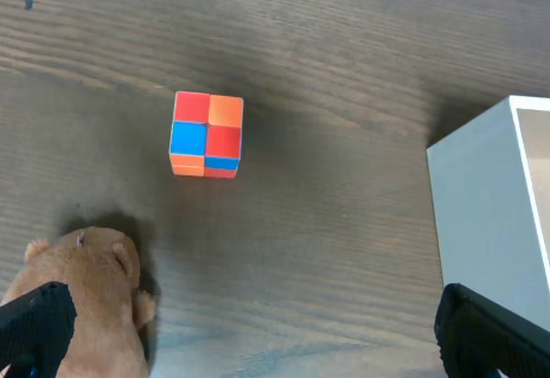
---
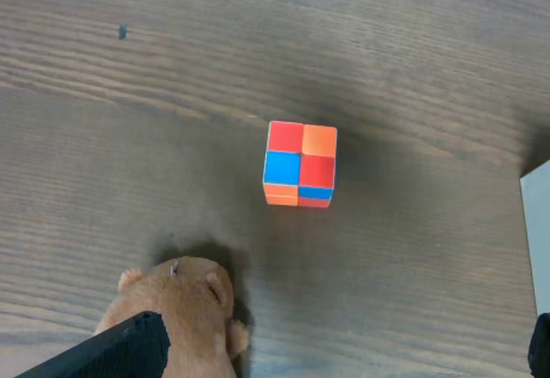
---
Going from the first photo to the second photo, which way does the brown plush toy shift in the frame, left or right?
right
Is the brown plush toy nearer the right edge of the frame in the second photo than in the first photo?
yes
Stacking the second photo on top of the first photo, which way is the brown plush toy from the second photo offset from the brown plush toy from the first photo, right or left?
right
